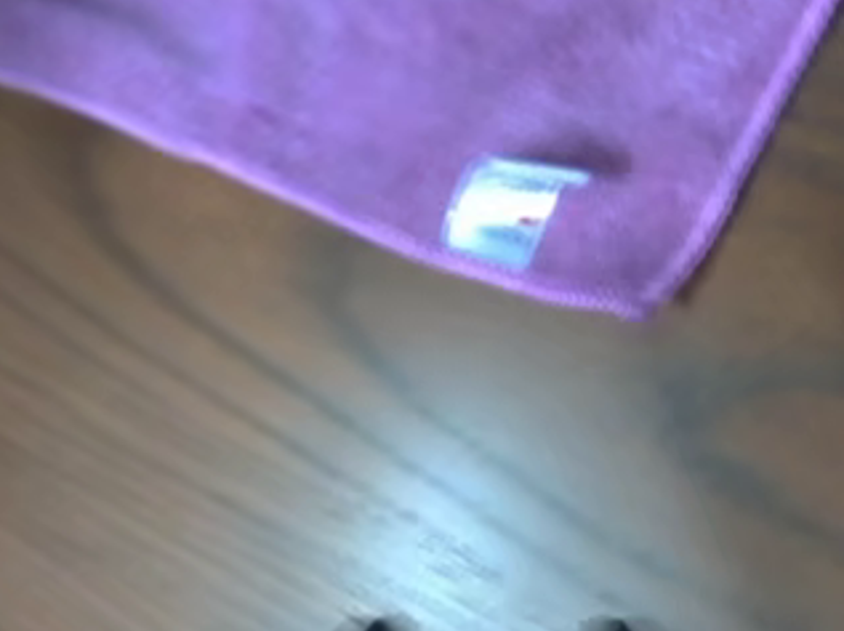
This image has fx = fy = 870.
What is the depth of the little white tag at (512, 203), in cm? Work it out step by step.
Real size ≈ 2.4 cm
Endpoints: (483, 258), (535, 162)
Size in pixels = √((535 - 483)² + (258 - 162)²) = 109 px
Depth = focal length × real size / size in pixels = 870 × 2.4 / 109 = 19.2 cm
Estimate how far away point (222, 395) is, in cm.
23.5
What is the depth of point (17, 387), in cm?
26.3
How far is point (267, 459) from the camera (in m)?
0.229
